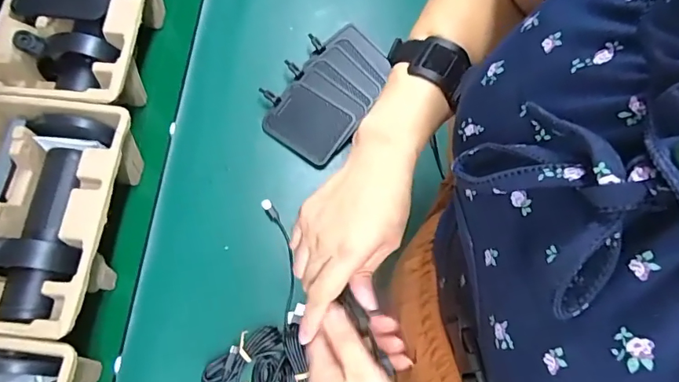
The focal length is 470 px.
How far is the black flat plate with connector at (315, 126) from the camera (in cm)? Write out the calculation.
Edge pixels: (275, 98), (344, 145)
Physical size ≈ 10.5 cm
Size in the image = √((344 − 275)² + (145 − 98)²) = 83 px
Distance from the camera = focal length × physical size / size in the image = 470 × 10.5 / 83 = 59.5 cm
